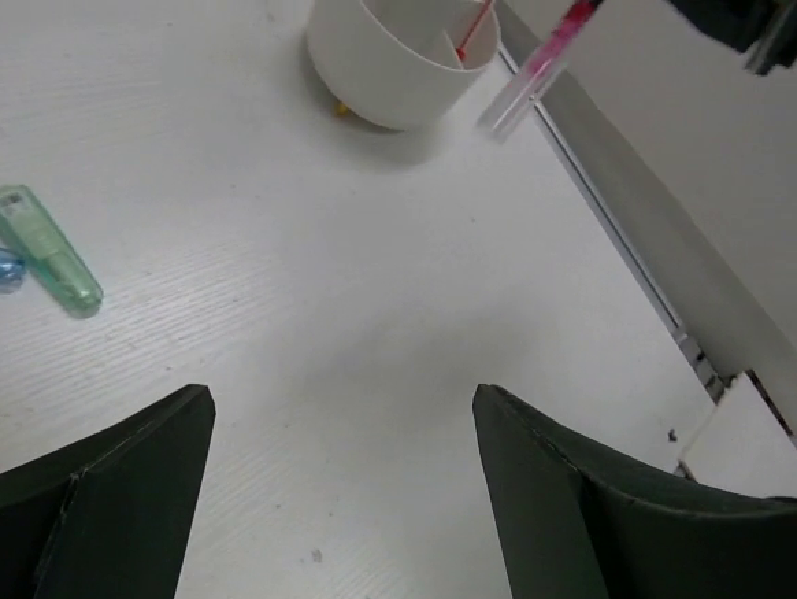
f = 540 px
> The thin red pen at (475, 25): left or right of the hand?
right
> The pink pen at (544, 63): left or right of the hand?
right
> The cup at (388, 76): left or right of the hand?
right
